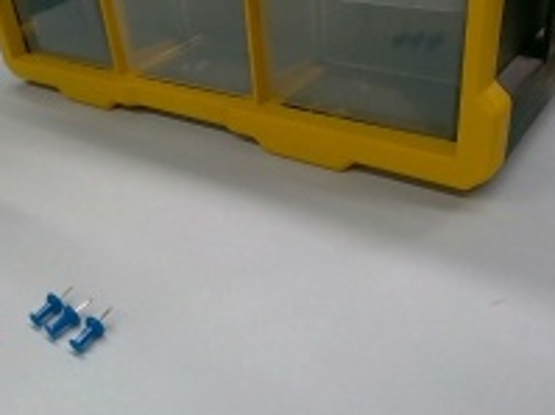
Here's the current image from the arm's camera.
If I'm looking through this camera, how far away is the pins near <65, 324>? Tell me briefly.
Answer: Approximately 23.8 cm.
If I'm looking through this camera, how far away is the spot at <483, 254>? Tell me briefly.
Answer: Approximately 25.9 cm.
If I'm looking through this camera, how far away is the spot at <57, 201>? Tell me briefly.
Answer: Approximately 32.2 cm.
